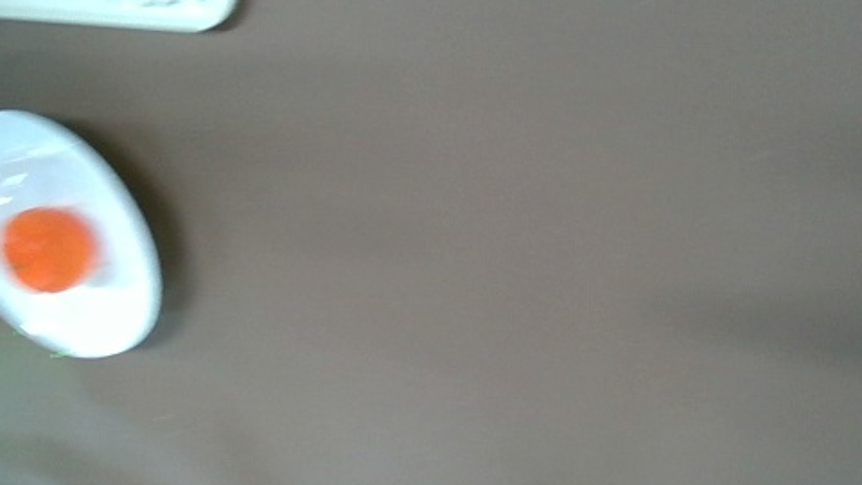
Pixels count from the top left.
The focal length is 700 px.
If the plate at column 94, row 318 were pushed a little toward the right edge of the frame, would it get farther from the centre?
no

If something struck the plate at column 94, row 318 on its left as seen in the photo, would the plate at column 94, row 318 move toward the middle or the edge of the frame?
the middle

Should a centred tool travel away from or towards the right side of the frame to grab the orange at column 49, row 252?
away from

